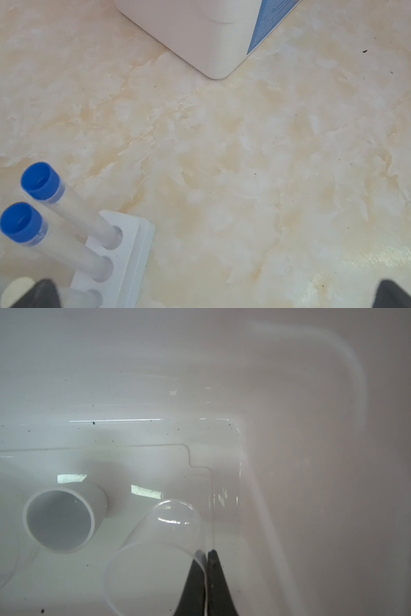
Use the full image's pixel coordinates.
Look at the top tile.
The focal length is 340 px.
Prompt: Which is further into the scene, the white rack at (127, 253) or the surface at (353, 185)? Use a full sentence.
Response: Of the two, the white rack at (127, 253) and the surface at (353, 185), the farther is the surface at (353, 185).

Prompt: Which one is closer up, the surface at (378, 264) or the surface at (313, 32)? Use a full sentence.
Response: Comparing the surface at (378, 264) and the surface at (313, 32), the smaller distance from the camera belongs to the surface at (378, 264).

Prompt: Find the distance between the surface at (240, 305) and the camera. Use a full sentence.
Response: Seen from the camera, the surface at (240, 305) lies at a depth of 30.8 centimeters.

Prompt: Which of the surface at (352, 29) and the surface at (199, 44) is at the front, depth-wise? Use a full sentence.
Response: In this photo, of the surface at (352, 29) and the surface at (199, 44), the one closer to the camera is the surface at (199, 44).

